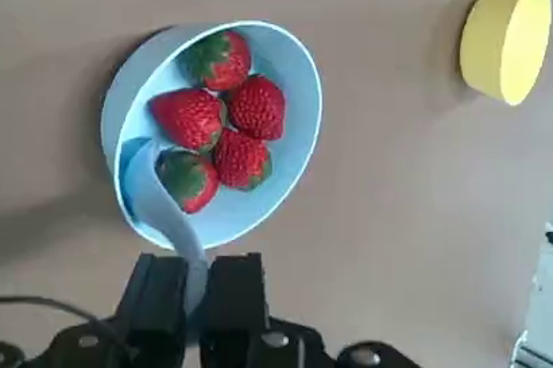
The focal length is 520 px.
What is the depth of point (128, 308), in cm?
11.8
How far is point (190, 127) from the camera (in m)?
0.26
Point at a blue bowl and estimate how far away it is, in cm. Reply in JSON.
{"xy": [153, 73], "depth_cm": 21.6}
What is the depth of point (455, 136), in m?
0.55
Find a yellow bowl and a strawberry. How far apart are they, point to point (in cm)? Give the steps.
Yellow bowl: at (506, 30), depth ≈ 45.8 cm
Strawberry: at (243, 158), depth ≈ 27.4 cm
Gap across the image ≈ 25.5 cm
Depth gap = 45.8 - 27.4 = 18.4 cm
Distance = √(gap across the image² + depth gap²) = √(25.5² + 18.4²) = 31.4 cm
